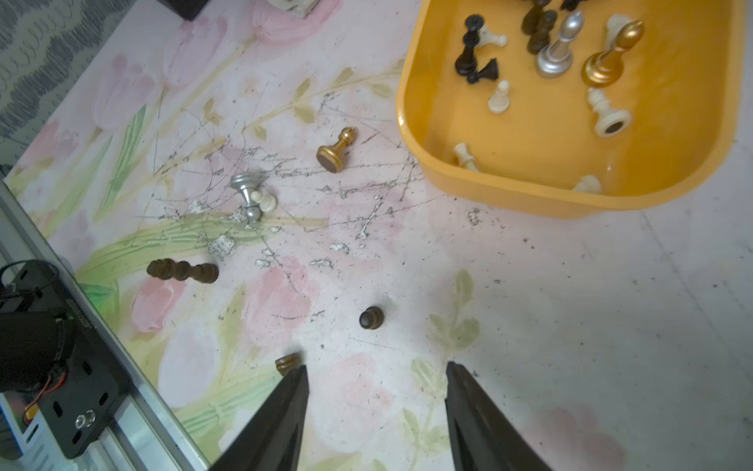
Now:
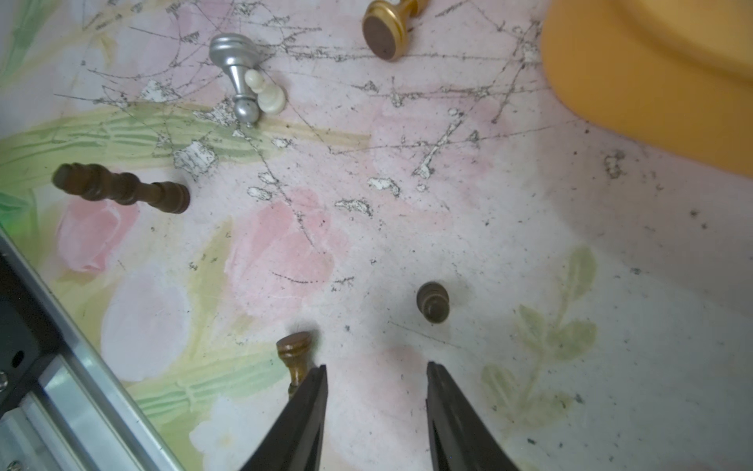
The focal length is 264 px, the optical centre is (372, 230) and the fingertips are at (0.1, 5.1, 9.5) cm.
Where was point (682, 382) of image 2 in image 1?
[538, 352]
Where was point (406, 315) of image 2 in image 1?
[359, 331]
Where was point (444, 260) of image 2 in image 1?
[380, 291]
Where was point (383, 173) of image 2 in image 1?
[338, 240]
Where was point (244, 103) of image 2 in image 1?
[251, 209]
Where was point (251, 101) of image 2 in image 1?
[256, 207]
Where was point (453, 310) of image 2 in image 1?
[388, 324]
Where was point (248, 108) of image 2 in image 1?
[253, 211]
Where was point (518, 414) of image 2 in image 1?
[437, 391]
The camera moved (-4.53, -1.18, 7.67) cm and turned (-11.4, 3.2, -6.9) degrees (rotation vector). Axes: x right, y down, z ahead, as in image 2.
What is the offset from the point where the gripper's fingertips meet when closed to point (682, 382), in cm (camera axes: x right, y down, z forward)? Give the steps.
Same point in image 1: (538, 352)
Lens distortion: small
Without the rotation = (538, 352) rotated by (11.4, -3.2, 6.9) degrees = (496, 306)
Parallax in x = 496 - 682 = -186 px
Pixels from centre = 496 - 372 = 124 px
Depth = (focal length × move right - pixels from centre × move ahead) / parallax = (264 × (-4.53) - 124 × 7.67) / (-186) = (-1195.92 - 951.08) / (-186) = -2147 / (-186) = 11.5 cm
Right of the camera ≈ 13.6 cm
Down from the camera ≈ 6.2 cm
From the fingertips = (right, down, depth) - fingertips = (13.6, 6.2, 11.5) - (0.1, 5.1, 9.5) = (13.5, 1.1, 2.0) cm
Between the fingers? no
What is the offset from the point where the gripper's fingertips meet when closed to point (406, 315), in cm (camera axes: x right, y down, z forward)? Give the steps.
Same point in image 1: (359, 331)
Lens distortion: small
Without the rotation = (359, 331) rotated by (11.4, -3.2, 6.9) degrees = (337, 272)
Parallax in x = 337 - 406 = -69 px
Pixels from centre = 337 - 372 = -35 px
Depth = (focal length × move right - pixels from centre × move ahead) / parallax = (264 × (-4.53) - (-35) × 7.67) / (-69) = (-1195.92 - (-268.45)) / (-69) = -927.47 / (-69) = 13.4 cm
Right of the camera ≈ 1.8 cm
Down from the camera ≈ 4.1 cm
From the fingertips = (right, down, depth) - fingertips = (1.8, 4.1, 13.4) - (0.1, 5.1, 9.5) = (1.7, -1.0, 3.9) cm
Between the fingers? no
